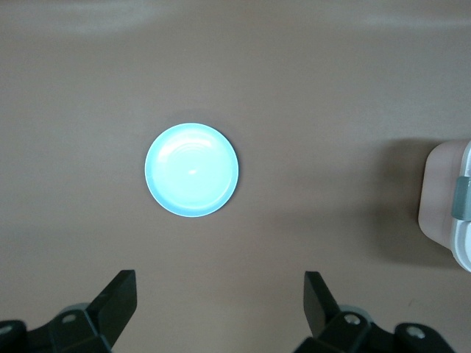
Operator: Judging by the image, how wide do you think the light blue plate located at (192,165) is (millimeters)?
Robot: Edge to edge, the light blue plate located at (192,165) spans 185 millimeters.
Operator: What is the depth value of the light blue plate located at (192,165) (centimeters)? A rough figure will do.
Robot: In this image, the depth of the light blue plate located at (192,165) is roughly 57 centimeters.
